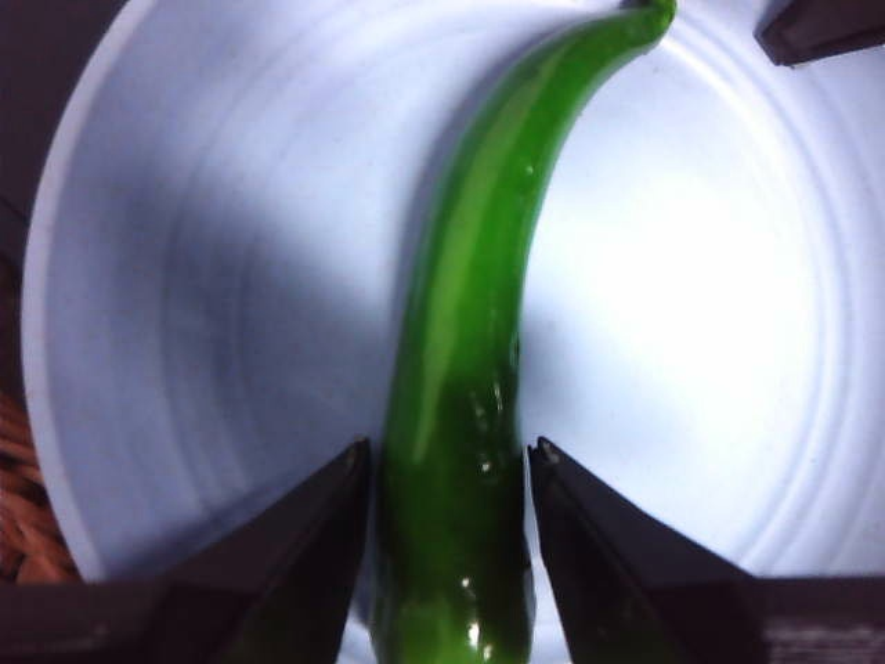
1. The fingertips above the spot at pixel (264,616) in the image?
Yes.
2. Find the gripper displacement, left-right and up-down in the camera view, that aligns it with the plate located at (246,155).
Left: 0.048 m and up: 0.058 m.
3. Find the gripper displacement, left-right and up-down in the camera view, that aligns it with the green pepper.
Left: 0.001 m and down: 0.011 m.
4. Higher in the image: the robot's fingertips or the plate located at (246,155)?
The plate located at (246,155).
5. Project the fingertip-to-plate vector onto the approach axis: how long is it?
0.044 m.
